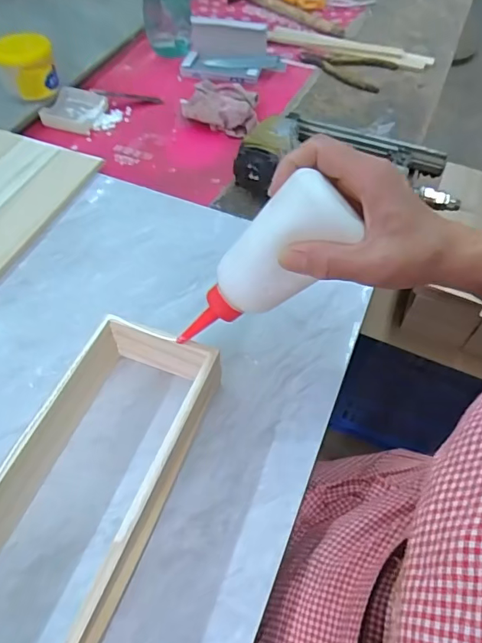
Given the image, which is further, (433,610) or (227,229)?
(227,229)

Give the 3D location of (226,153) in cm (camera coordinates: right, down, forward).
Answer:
(-1.9, -22.2, 61.1)

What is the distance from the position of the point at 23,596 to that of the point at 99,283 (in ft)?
0.898

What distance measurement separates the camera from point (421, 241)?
0.949ft

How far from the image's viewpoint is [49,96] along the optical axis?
666mm

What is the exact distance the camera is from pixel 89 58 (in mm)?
768

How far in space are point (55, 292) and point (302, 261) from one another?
280 mm

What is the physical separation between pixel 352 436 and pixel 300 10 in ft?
2.936

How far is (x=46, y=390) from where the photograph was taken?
398mm

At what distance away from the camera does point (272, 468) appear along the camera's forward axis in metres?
0.363

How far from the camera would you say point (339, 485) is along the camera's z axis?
1.360 ft

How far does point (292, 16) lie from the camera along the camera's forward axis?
854 millimetres

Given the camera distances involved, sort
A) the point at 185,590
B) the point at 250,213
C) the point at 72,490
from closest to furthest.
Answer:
the point at 185,590, the point at 72,490, the point at 250,213

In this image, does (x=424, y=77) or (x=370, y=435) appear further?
(x=370, y=435)

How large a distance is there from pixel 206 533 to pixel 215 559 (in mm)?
19

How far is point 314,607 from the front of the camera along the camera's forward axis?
32.3 cm

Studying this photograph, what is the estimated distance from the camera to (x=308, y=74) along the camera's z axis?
2.461ft

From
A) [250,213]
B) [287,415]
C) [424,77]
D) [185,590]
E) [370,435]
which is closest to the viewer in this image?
[185,590]

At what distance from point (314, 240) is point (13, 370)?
0.288 m

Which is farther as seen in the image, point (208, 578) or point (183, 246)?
point (183, 246)

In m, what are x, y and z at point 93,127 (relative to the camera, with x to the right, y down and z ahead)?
(-0.210, -0.275, 0.655)

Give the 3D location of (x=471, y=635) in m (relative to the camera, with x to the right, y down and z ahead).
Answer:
(0.068, 0.093, 0.137)

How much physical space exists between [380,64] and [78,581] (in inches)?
32.50
